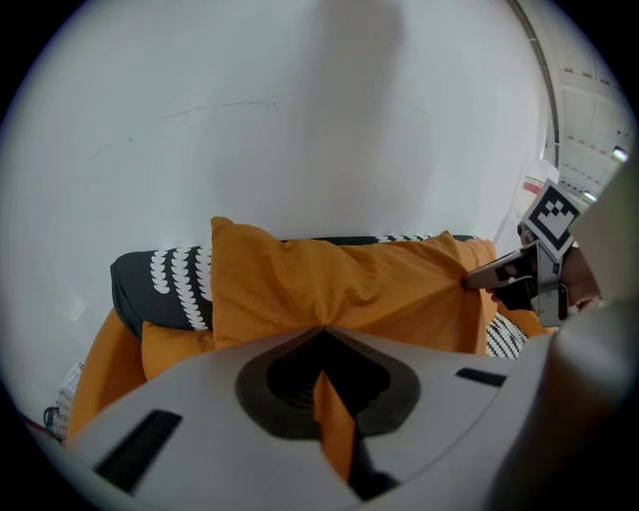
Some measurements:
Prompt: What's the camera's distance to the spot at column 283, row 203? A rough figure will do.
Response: 28 centimetres.

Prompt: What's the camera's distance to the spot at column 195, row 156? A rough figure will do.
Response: 19 centimetres.

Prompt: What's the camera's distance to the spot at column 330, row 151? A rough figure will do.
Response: 25 centimetres.

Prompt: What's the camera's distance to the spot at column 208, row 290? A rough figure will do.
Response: 25 centimetres.

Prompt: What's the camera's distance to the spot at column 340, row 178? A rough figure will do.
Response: 28 centimetres.

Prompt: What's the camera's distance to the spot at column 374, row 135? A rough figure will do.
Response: 24 centimetres.

